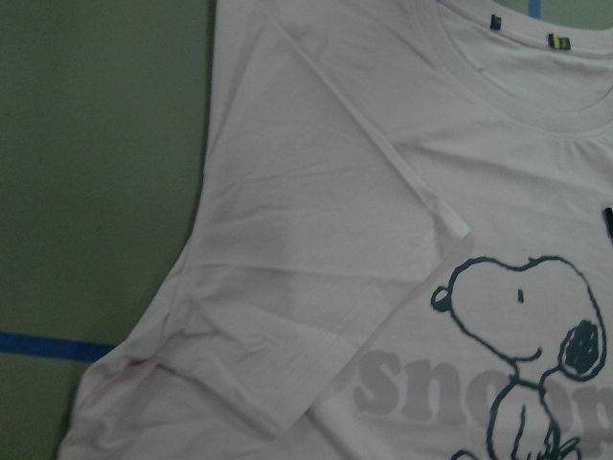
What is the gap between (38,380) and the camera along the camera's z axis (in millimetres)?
221

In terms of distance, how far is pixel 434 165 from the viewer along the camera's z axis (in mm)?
286

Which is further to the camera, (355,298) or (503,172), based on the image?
(503,172)

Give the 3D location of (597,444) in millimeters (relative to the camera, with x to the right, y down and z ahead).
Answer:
(177, 129, 269)

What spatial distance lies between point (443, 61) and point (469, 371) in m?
0.202

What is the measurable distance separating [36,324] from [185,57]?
17.1cm

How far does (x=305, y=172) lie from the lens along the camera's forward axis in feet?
0.883

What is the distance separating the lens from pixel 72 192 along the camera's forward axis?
0.241 metres

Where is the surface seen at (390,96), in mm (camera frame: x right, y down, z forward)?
(54, -89, 290)

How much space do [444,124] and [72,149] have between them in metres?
0.227

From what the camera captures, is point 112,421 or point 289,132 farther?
point 289,132

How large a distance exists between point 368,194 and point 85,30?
0.192m

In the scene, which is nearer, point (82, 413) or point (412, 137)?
point (82, 413)

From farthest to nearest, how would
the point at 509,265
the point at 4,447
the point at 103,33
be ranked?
the point at 509,265 > the point at 103,33 > the point at 4,447

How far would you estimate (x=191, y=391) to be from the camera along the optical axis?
0.231 m

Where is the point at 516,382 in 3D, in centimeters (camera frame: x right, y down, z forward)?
(12.6, 9.1, 26.8)

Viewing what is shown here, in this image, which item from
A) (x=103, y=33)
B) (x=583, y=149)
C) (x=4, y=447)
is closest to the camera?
(x=4, y=447)

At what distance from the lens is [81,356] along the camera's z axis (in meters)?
0.228

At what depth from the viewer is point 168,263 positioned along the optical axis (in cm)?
24.5

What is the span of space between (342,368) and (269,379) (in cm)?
4.1

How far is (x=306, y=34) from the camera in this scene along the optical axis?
0.287 m

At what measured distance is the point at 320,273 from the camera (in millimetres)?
258

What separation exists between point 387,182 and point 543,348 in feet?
0.464
